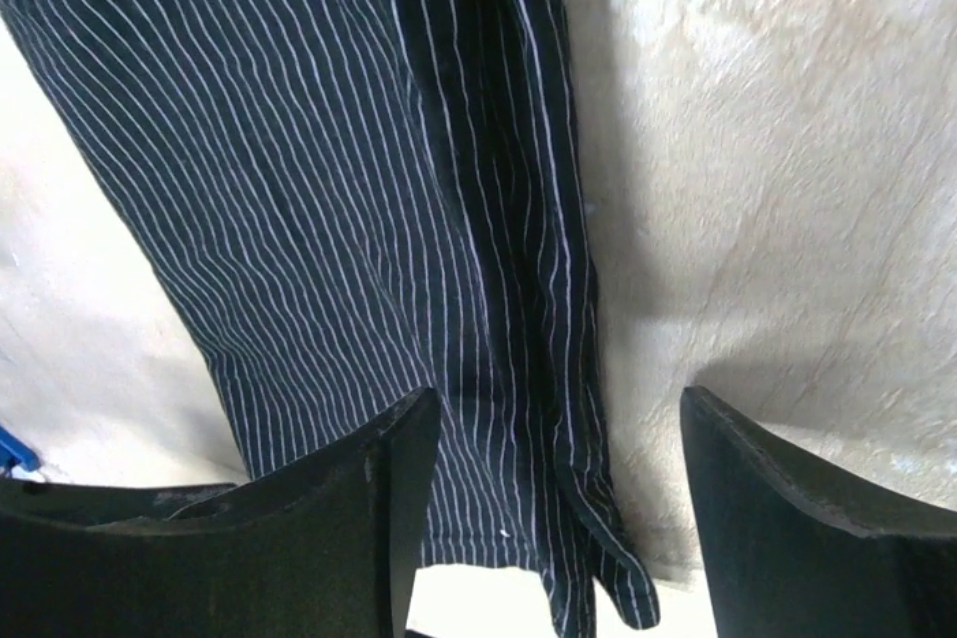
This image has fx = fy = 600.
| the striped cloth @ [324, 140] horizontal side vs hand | left |
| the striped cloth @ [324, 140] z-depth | 148 mm |
